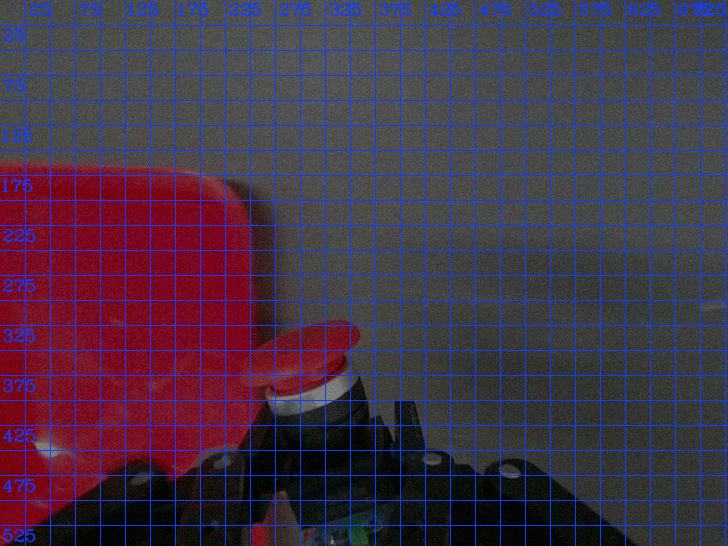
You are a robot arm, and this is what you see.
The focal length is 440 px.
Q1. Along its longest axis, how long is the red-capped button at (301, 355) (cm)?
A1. 3.8cm.

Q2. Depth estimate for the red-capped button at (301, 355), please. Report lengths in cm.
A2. 12.5cm.

